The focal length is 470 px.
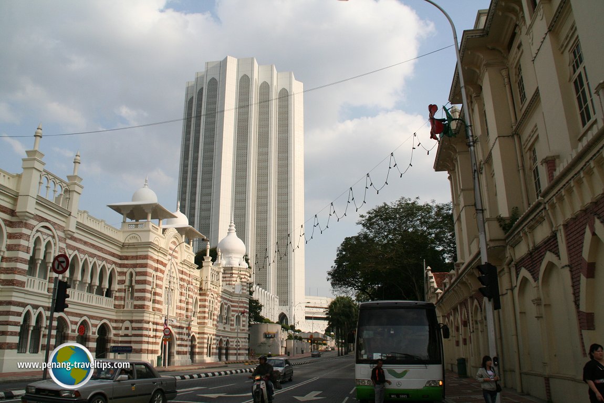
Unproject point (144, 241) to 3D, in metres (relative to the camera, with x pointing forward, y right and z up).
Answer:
(34.19, -11.49, -2.96)

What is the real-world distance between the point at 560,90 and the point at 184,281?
35.6 m

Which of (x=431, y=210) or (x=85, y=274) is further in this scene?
(x=431, y=210)

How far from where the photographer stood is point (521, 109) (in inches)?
653

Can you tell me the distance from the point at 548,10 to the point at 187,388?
1826cm

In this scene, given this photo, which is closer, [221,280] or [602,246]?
[602,246]

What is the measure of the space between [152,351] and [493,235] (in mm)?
26839

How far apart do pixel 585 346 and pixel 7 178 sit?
2476cm

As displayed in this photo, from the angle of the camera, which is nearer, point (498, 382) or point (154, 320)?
point (498, 382)

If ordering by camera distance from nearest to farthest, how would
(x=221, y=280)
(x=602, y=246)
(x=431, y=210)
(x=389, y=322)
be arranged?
(x=602, y=246)
(x=389, y=322)
(x=431, y=210)
(x=221, y=280)

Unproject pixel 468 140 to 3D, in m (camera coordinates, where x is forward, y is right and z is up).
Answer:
(13.31, 4.74, 1.75)

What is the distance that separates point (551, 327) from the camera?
44.3 feet

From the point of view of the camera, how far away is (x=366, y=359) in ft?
42.1

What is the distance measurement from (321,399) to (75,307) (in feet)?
62.3

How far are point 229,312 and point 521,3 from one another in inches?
1871

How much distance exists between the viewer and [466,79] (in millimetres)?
20500

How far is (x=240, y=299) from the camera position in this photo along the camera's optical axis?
192 feet

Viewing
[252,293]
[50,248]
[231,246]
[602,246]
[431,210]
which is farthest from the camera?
[252,293]

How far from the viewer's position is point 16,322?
22.9m

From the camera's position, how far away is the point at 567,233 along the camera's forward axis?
11258 mm

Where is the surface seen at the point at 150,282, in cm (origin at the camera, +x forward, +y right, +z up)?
(3438, -1113, -594)

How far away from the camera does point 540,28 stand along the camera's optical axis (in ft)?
43.7

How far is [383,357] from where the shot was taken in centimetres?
1273
